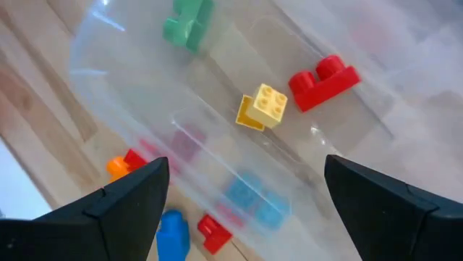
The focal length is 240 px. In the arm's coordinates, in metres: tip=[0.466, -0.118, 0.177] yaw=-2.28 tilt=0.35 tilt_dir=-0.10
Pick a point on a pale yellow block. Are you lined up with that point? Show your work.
Pale yellow block: pixel (265, 109)
Going straight down, the gripper lands at: (269, 134)
Error right in the image ≈ -0.002 m
Error up in the image ≈ 0.029 m
Image right, in the arm's axes = (cos(yaw), sin(yaw)) = (cos(-2.28), sin(-2.28)) = (-0.651, -0.759)
Image up, in the arm's axes = (-sin(yaw), cos(yaw)) = (0.759, -0.651)
Move = error right × image right + error up × image up = -0.002 × (-0.651, -0.759) + 0.029 × (0.759, -0.651) = (0.023, -0.017) m
New position = tip + move = (0.466, -0.118) + (0.023, -0.017) = (0.489, -0.135) m
Distance to move = √(0.023² + (-0.017)²) = 0.029 m
Lined up (within 0.02 m)? 0.029 ≥ 0.02, so no
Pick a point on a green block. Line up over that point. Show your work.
Green block: pixel (185, 28)
Going straight down, the gripper lands at: (269, 134)
Error right in the image ≈ -0.089 m
Error up in the image ≈ 0.116 m
Image right, in the arm's axes = (cos(yaw), sin(yaw)) = (cos(-2.28), sin(-2.28)) = (-0.651, -0.759)
Image up, in the arm's axes = (-sin(yaw), cos(yaw)) = (0.759, -0.651)
Move = error right × image right + error up × image up = -0.089 × (-0.651, -0.759) + 0.116 × (0.759, -0.651) = (0.146, -0.008) m
New position = tip + move = (0.466, -0.118) + (0.146, -0.008) = (0.612, -0.126) m
Distance to move = √(0.146² + (-0.008)²) = 0.146 m
Already lined up (within 0.02 m)? 0.146 ≥ 0.02, so no
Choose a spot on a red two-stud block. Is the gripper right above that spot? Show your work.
Red two-stud block: pixel (340, 77)
Going straight down, the gripper lands at: (269, 134)
Error right in the image ≈ 0.069 m
Error up in the image ≈ 0.061 m
Image right, in the arm's axes = (cos(yaw), sin(yaw)) = (cos(-2.28), sin(-2.28)) = (-0.651, -0.759)
Image up, in the arm's axes = (-sin(yaw), cos(yaw)) = (0.759, -0.651)
Move = error right × image right + error up × image up = 0.069 × (-0.651, -0.759) + 0.061 × (0.759, -0.651) = (0.001, -0.092) m
New position = tip + move = (0.466, -0.118) + (0.001, -0.092) = (0.467, -0.210) m
Distance to move = √(0.001² + (-0.092)²) = 0.092 m
Lined up (within 0.02 m)? 0.092 ≥ 0.02, so no
